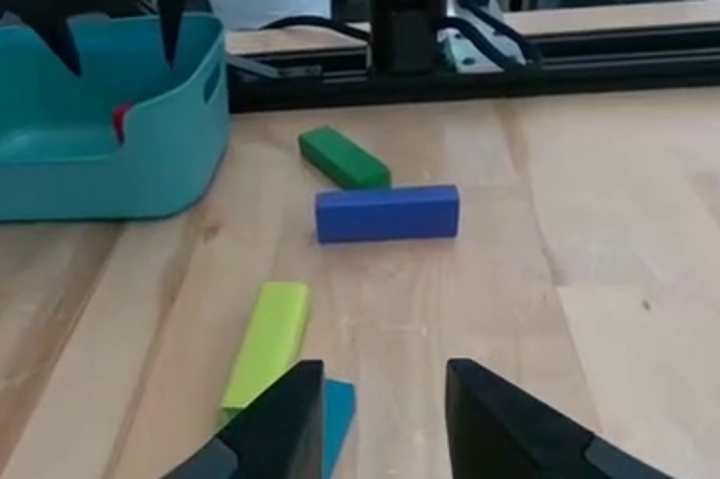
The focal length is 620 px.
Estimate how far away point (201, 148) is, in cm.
36.6
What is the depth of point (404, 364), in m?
0.267
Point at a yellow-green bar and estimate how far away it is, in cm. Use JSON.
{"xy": [266, 360], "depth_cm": 25.9}
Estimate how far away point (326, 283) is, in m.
0.314
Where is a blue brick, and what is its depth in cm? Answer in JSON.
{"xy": [404, 211], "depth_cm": 32.5}
